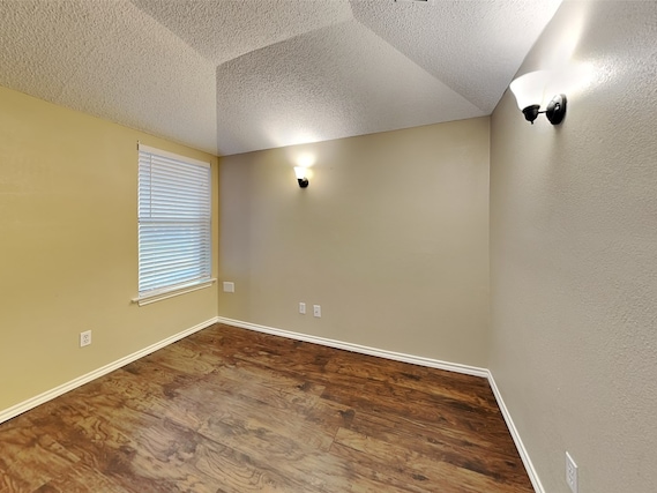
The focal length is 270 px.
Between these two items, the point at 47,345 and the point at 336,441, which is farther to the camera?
the point at 47,345

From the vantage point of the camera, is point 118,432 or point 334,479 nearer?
point 334,479

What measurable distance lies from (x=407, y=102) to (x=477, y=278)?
1.59 meters

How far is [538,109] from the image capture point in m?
1.22

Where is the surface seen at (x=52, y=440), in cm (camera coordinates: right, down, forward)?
(-170, 119, 158)

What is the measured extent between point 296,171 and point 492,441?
275 cm

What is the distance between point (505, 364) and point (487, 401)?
381 millimetres

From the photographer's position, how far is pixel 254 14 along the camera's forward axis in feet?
4.31

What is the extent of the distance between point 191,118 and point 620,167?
2813 mm

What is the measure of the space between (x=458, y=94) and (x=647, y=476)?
2124mm

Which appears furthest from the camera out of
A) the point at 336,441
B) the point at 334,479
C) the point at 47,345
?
the point at 47,345

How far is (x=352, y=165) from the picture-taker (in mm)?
2772

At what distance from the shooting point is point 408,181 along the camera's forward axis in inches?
101

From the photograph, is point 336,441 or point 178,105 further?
point 178,105

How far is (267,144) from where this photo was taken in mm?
3053

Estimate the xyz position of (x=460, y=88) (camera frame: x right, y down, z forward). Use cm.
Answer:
(92, -111, 189)

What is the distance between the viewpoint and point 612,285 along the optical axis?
2.78 ft

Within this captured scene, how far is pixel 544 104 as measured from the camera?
3.97 ft

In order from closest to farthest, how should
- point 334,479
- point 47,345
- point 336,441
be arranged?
point 334,479
point 336,441
point 47,345

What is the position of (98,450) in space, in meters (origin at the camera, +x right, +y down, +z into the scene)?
(-1.35, 1.20, 1.52)

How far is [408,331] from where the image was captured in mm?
2613

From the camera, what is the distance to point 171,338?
2.97 metres

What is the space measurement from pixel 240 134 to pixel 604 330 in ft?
9.81
